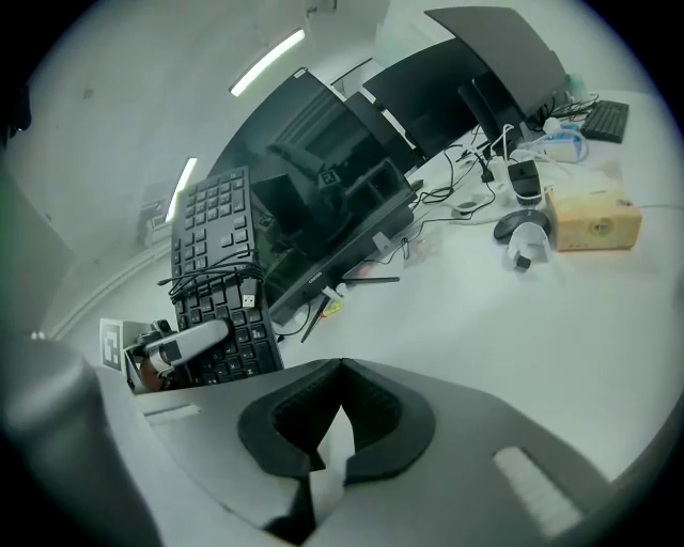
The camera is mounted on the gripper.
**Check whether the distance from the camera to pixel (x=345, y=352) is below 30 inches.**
yes

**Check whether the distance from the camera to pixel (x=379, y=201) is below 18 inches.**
yes

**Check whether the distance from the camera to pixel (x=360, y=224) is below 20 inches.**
yes

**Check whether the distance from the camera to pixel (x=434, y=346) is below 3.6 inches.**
no

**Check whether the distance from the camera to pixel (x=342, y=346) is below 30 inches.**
yes

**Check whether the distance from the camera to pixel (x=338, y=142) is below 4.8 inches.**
no

